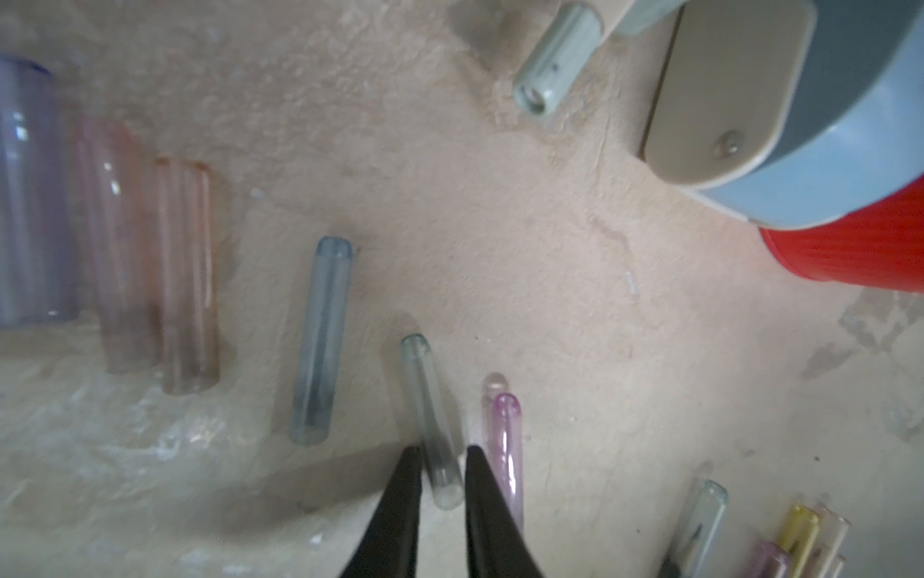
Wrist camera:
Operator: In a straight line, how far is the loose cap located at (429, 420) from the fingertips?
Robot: 1.6 cm.
